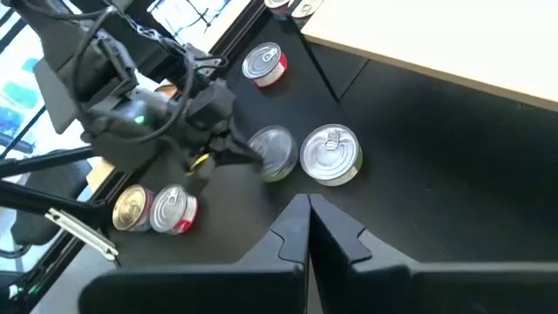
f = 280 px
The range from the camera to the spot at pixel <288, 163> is 18.1 in.
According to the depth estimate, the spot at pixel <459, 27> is 10.8 in from the camera.
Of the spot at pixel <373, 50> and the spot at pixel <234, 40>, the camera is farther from the spot at pixel <234, 40>.
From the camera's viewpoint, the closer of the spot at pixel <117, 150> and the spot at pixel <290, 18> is the spot at pixel <117, 150>.
